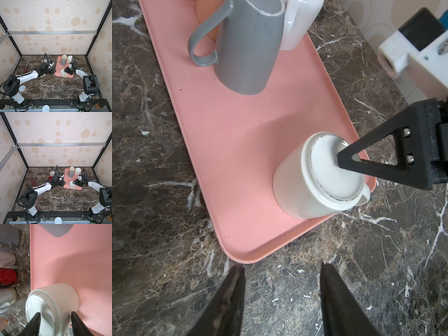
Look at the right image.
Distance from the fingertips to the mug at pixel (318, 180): 0.105 metres.
